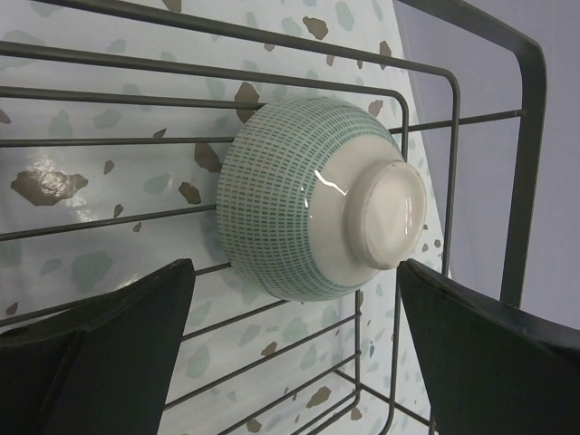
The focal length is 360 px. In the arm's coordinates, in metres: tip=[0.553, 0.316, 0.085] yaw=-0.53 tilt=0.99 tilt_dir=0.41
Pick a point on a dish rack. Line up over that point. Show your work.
Dish rack: pixel (530, 53)
Spot straight below the gripper: (283, 262)
Offset right in the image ≈ 0.082 m
Offset up in the image ≈ 0.089 m
Image right, in the arm's axes = (cos(yaw), sin(yaw)) = (cos(-0.53), sin(-0.53)) = (0.863, -0.506)
Image up, in the arm's axes = (-sin(yaw), cos(yaw)) = (0.506, 0.863)
Move = offset right × image right + offset up × image up = 0.082 × (0.863, -0.506) + 0.089 × (0.506, 0.863) = (0.116, 0.035) m
Goal = tip + move = (0.553, 0.316) + (0.116, 0.035) = (0.669, 0.351) m
Distance to move = √(0.116² + 0.035²) = 0.121 m
Lined up to begin with (within 0.02 m)? 0.121 ≥ 0.02, so no
